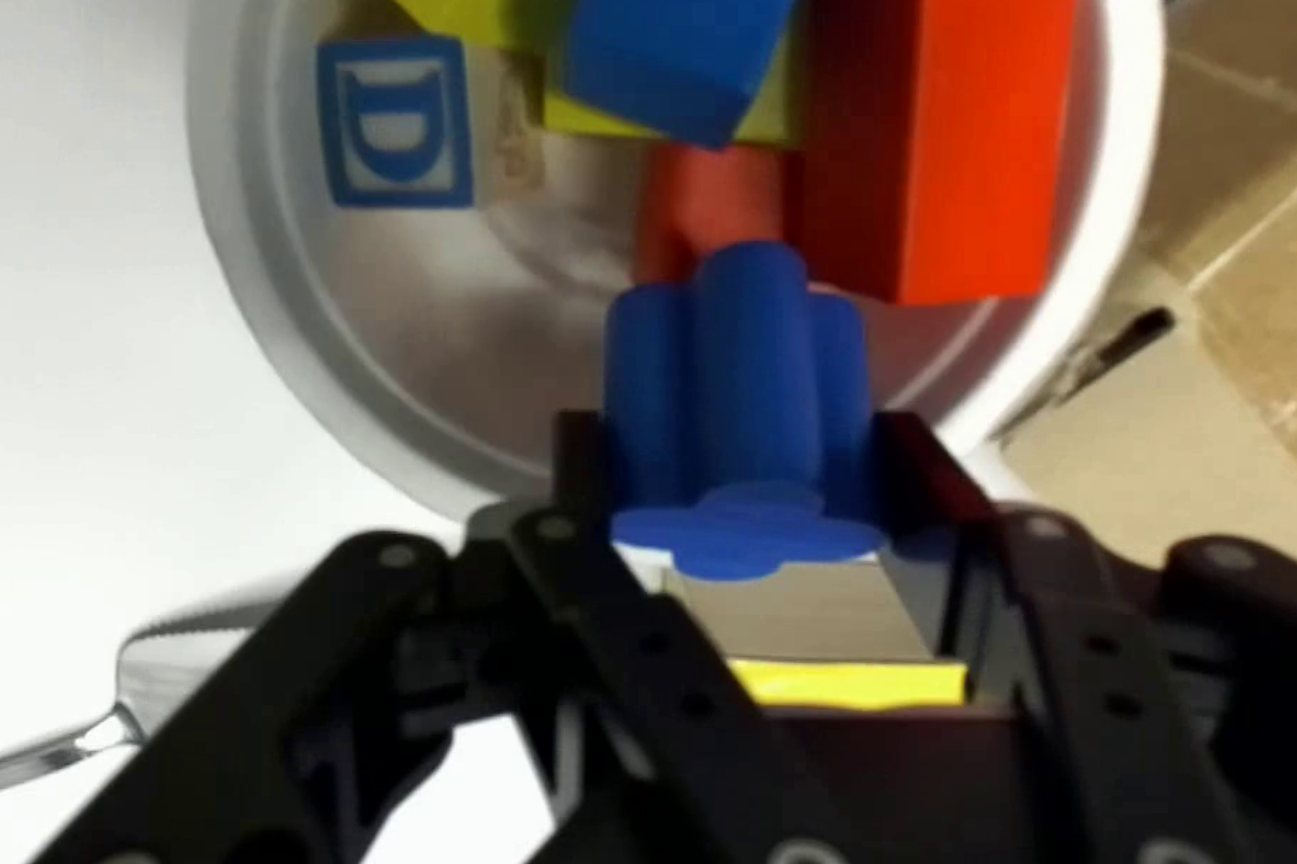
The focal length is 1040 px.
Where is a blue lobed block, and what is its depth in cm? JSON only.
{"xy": [752, 390], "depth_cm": 14.9}
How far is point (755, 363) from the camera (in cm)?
15.1
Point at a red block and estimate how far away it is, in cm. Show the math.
Pixel: (986, 106)
Opposite edges: (807, 96), (1064, 111)
Span in the image = √((1064 − 807)² + (111 − 96)²) = 257 px
Actual span ≈ 4.1 cm
Distance from the camera = focal length × actual span / span in the image = 1040 × 4.1 / 257 = 16.6 cm
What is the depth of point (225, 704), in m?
0.094
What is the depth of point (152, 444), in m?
0.251
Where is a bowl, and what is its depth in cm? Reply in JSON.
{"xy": [272, 317], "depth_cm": 17.7}
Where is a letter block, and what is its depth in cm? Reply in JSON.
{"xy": [395, 122], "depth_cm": 16.9}
